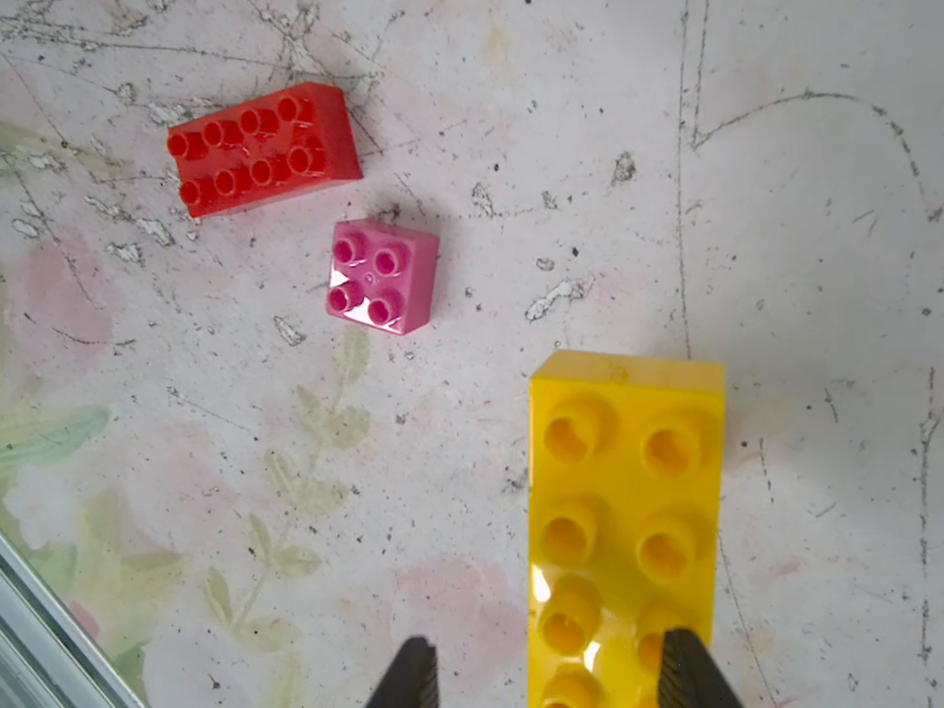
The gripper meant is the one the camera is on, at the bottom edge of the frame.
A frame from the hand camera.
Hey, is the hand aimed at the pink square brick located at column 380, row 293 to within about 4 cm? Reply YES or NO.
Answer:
NO
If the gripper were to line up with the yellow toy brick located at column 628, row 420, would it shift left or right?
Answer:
right
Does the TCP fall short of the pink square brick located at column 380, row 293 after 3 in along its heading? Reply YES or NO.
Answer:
YES
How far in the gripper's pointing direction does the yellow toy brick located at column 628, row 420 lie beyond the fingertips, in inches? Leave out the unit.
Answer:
0.9
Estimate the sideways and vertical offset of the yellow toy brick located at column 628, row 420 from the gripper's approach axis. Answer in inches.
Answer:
0.5 right / 1.1 up
